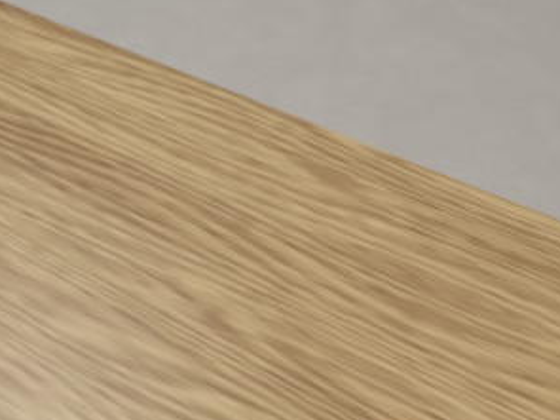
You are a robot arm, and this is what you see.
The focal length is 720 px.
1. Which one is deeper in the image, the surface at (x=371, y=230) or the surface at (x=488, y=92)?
the surface at (x=488, y=92)
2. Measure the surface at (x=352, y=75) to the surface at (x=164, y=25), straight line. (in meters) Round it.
around 0.43 m
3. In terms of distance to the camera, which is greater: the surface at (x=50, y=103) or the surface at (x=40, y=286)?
the surface at (x=50, y=103)
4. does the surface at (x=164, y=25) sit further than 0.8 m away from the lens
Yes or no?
yes
